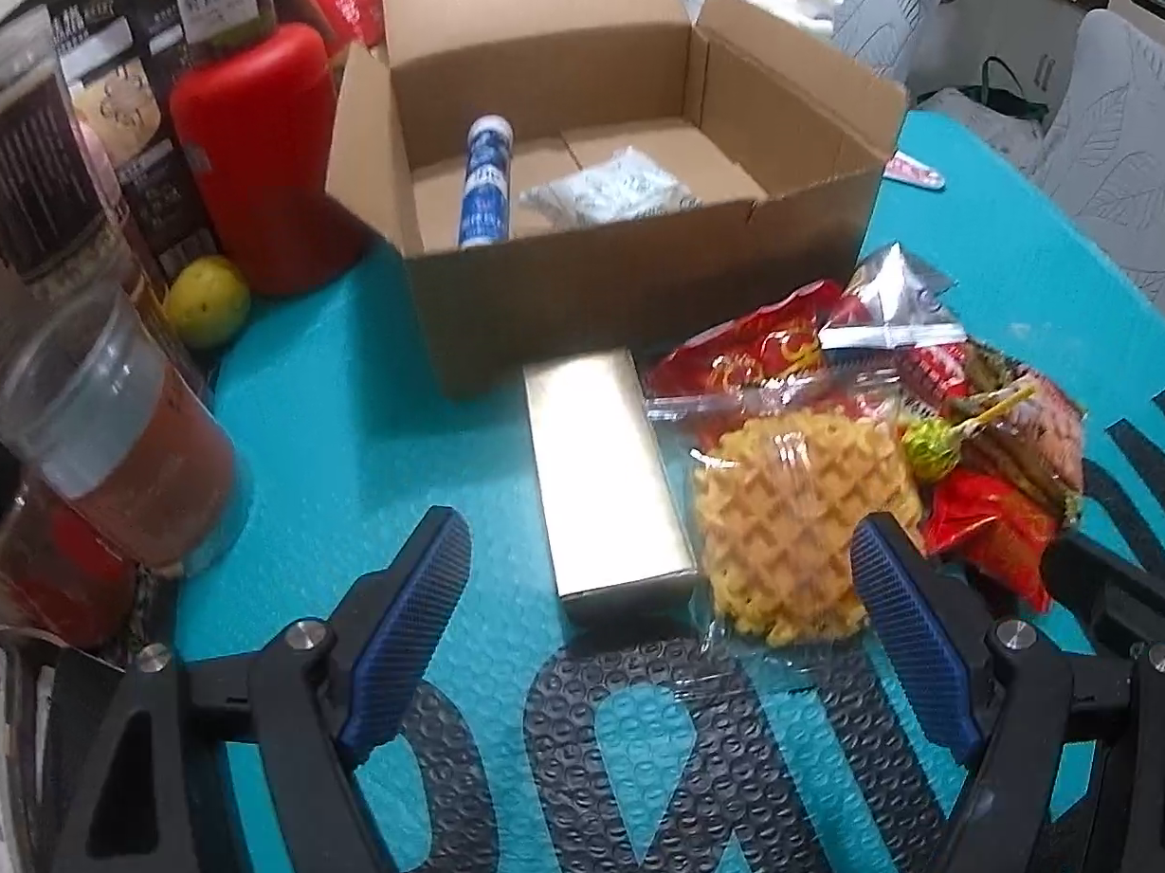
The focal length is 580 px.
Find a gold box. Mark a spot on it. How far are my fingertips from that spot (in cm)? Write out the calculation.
Where the fingertips would meet: at (652, 507), depth ≈ 13.1 cm
Gold box: at (605, 483), depth ≈ 19.2 cm
Forward = object depth - fingertip depth = 19.2 - 13.1 = 6.1 cm
Right of the fingertips ≈ -1.6 cm
Down from the fingertips ≈ 0.8 cm
Distance = sqrt(forward^2 + right^2 + down^2) = sqrt(6.1^2 + (-1.6)^2 + 0.8^2) = 6.4 cm
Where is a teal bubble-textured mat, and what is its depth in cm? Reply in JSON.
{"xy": [353, 380], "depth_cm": 27.0}
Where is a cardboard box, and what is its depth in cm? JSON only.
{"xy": [658, 274], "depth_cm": 24.9}
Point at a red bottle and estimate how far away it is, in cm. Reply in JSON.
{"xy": [264, 152], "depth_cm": 24.4}
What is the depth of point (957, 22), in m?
1.749
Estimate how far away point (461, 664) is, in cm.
17.9
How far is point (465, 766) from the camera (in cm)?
15.2
